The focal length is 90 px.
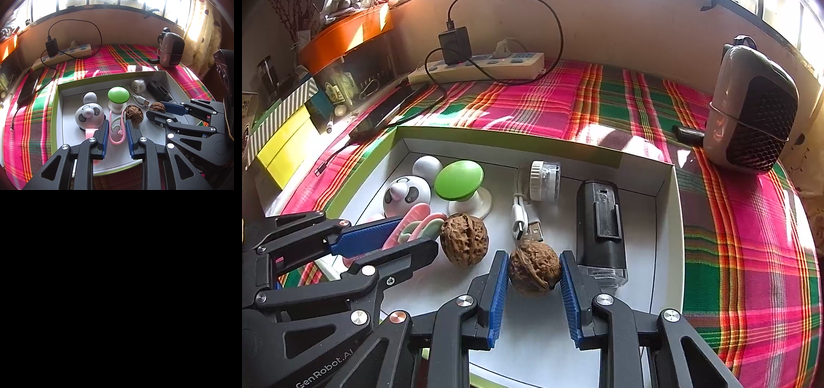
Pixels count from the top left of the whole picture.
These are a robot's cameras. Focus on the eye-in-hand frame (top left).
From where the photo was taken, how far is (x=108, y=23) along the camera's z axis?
0.987 feet

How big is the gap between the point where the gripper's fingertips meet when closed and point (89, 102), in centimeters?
5.3

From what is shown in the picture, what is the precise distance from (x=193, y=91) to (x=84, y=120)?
12.25 inches

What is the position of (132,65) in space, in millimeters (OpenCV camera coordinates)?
(44, -97, 248)

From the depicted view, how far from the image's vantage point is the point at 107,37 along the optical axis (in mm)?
359

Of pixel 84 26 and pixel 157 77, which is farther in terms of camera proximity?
pixel 84 26

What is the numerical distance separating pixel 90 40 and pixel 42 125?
0.396m

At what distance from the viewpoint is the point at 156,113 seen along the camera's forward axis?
0.124 metres

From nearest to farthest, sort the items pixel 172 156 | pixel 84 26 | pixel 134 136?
pixel 172 156
pixel 134 136
pixel 84 26

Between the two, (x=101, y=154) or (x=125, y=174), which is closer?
(x=101, y=154)

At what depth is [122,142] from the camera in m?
0.121

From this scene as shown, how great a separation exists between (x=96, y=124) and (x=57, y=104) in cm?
7.3

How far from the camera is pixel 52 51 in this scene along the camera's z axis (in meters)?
0.237

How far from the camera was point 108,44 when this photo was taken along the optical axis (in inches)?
15.02

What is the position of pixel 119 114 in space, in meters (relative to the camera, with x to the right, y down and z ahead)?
(0.005, 0.025, 0.150)

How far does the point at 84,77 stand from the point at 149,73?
0.485 feet

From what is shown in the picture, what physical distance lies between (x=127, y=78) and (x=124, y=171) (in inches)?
6.46

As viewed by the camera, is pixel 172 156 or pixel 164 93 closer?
pixel 172 156

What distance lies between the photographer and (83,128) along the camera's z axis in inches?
4.68

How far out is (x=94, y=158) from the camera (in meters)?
0.066

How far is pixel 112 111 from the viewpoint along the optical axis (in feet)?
0.495

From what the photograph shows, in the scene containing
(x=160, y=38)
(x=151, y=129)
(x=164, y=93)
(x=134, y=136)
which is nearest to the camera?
(x=134, y=136)

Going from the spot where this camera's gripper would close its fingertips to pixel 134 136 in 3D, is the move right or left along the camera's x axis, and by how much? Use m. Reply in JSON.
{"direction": "right", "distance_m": 0.017}

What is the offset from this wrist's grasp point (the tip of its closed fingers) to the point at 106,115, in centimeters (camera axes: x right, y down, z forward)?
(-1.8, -0.8, 1.7)

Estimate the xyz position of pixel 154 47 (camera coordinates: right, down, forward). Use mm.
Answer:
(223, -306, 437)

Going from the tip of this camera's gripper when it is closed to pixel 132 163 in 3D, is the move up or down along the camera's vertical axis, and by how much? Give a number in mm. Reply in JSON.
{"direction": "down", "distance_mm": 53}

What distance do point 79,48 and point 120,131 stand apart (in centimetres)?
33.2
